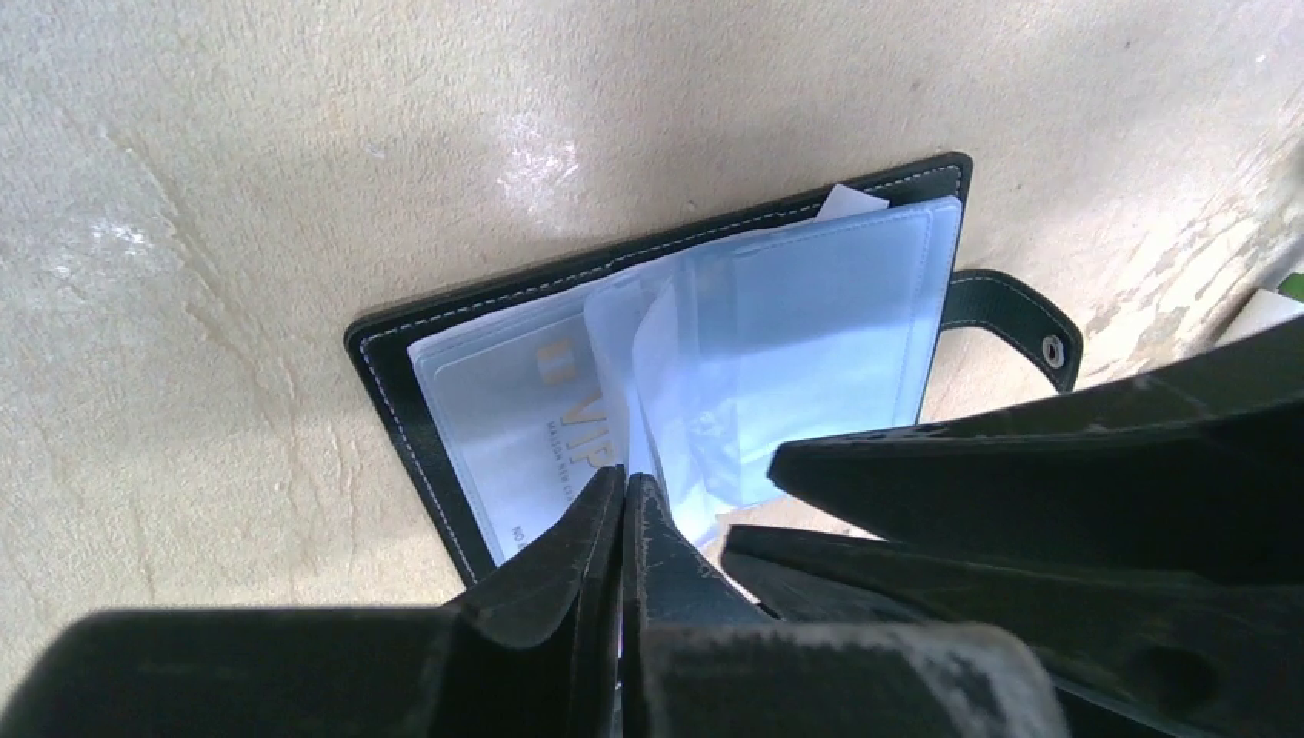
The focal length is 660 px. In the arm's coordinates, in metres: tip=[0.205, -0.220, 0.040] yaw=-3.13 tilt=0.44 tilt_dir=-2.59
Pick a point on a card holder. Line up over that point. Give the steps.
Card holder: at (994, 303)
Where the gripper would land: (592, 416)
Offset right in the image ≈ 0.129 m
Offset up in the image ≈ 0.008 m
Image right, in the arm's axes = (cos(yaw), sin(yaw)) = (cos(-3.13), sin(-3.13)) = (-1.000, -0.012)
Image up, in the arm's axes = (-sin(yaw), cos(yaw)) = (0.012, -1.000)
Move = offset right × image right + offset up × image up = 0.129 × (-1.000, -0.012) + 0.008 × (0.012, -1.000) = (-0.129, -0.010) m
Target = tip + move = (0.205, -0.220) + (-0.129, -0.010) = (0.076, -0.230) m
Length of the move = √((-0.129)² + (-0.010)²) = 0.129 m
Already lined up (within 0.02 m)? 0.129 ≥ 0.02, so no
